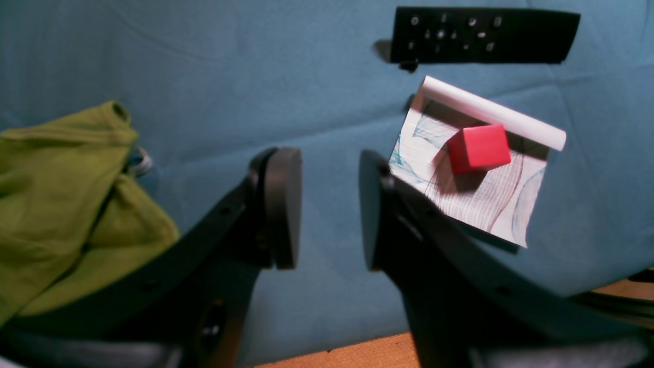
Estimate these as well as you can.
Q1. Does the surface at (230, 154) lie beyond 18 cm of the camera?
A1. Yes

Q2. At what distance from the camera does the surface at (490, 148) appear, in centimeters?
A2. 20.4 cm

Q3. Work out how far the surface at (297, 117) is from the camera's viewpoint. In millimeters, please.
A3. 238 mm

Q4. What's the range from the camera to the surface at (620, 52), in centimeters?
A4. 24.5 cm

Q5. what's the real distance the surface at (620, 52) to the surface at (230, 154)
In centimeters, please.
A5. 35.5 cm

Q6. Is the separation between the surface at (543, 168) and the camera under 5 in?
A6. No

